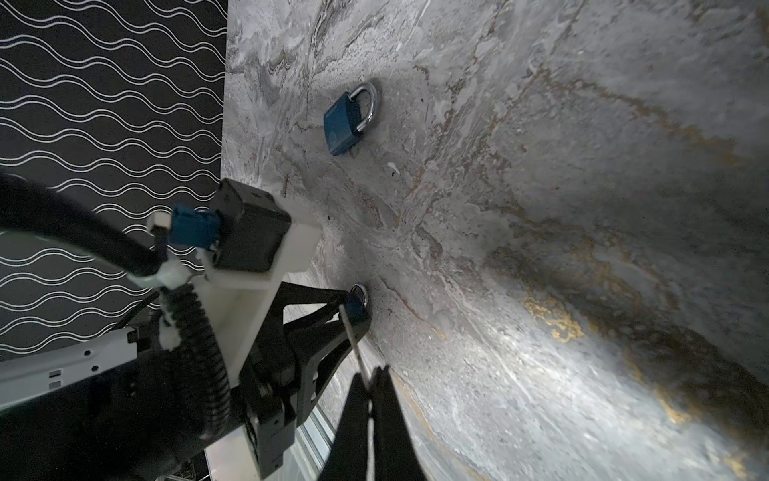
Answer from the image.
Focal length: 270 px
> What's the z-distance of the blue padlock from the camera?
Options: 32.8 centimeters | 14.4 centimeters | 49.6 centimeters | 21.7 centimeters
21.7 centimeters
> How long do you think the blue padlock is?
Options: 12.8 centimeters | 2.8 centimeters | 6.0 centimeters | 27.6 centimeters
6.0 centimeters
